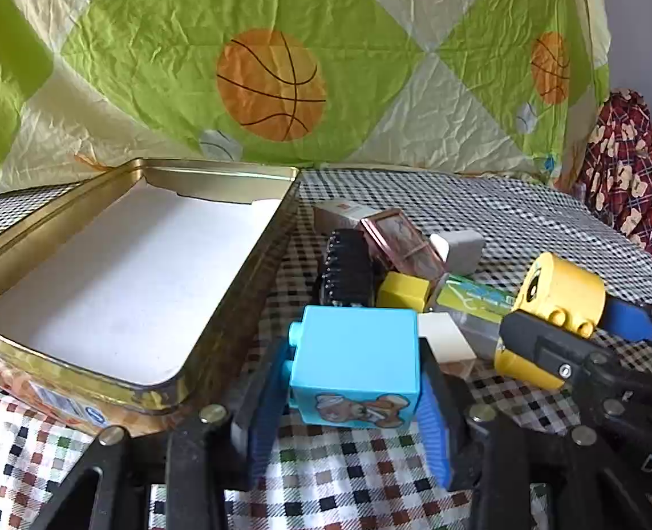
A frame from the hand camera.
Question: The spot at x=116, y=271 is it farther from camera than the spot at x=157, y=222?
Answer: No.

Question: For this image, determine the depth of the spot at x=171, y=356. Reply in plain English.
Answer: The distance from the camera to the spot at x=171, y=356 is 0.165m.

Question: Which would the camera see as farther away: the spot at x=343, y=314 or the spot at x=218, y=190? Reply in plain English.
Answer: Of the spot at x=343, y=314 and the spot at x=218, y=190, the one with the larger depth is the spot at x=218, y=190.

